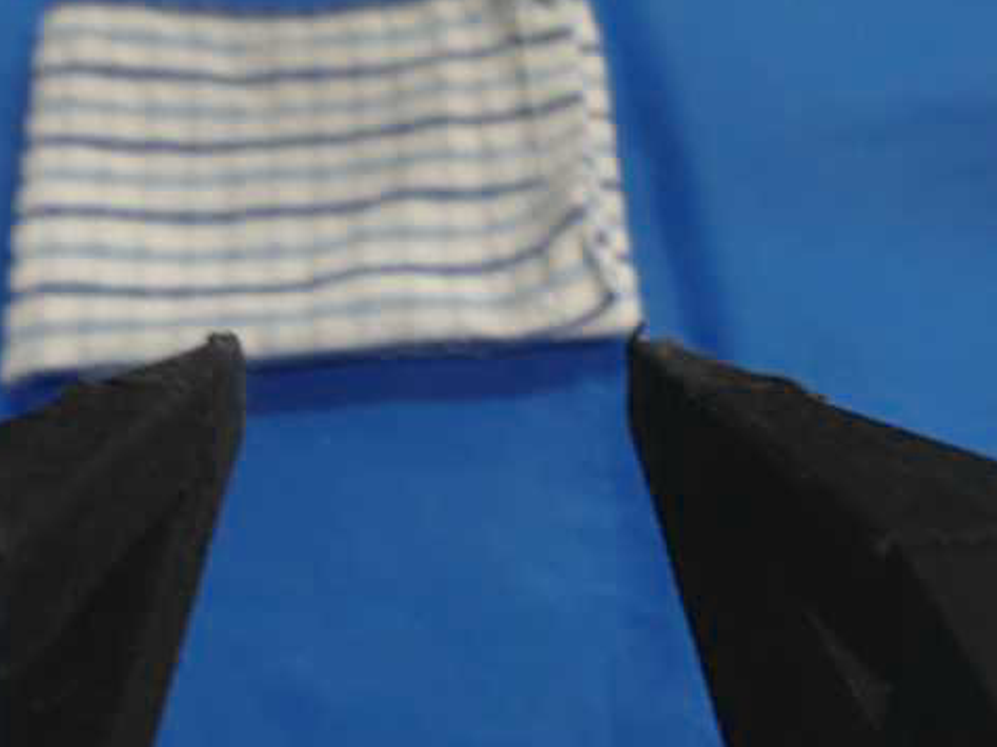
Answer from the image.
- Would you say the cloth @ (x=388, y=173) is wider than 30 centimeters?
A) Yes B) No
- B
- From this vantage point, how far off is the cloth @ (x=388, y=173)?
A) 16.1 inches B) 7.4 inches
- A
